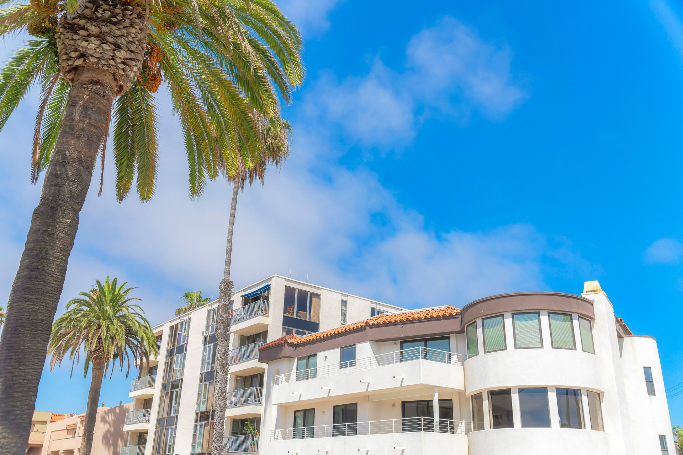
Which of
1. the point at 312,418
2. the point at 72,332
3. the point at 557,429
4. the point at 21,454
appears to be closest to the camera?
the point at 21,454

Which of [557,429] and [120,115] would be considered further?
[557,429]

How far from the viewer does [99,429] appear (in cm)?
5741

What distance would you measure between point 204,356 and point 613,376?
31.2 metres

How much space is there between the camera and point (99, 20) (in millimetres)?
11445

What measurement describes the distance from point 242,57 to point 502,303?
1583 cm

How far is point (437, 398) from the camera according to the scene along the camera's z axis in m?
25.0

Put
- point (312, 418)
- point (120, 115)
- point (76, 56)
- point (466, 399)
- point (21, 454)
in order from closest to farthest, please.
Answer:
point (21, 454)
point (76, 56)
point (120, 115)
point (466, 399)
point (312, 418)

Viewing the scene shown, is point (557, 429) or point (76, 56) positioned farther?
point (557, 429)

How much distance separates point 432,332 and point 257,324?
590 inches

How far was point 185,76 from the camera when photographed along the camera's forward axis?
15242 millimetres

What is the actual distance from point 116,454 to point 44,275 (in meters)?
54.3

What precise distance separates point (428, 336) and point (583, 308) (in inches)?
301

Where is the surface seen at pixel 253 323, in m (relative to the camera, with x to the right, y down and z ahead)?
(-6.06, 6.58, 38.47)

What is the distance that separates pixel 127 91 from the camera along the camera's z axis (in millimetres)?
14000

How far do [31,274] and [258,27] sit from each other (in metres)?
9.71

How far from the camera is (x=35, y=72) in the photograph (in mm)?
14250

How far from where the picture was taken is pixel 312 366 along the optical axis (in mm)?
33094

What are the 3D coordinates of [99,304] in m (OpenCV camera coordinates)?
(-17.56, 5.62, 40.56)

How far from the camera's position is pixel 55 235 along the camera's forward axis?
9.57 m

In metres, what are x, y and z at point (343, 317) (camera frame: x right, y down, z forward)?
(0.17, 6.77, 42.09)

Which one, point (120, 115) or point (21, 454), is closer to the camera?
point (21, 454)

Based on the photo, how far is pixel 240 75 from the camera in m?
15.4
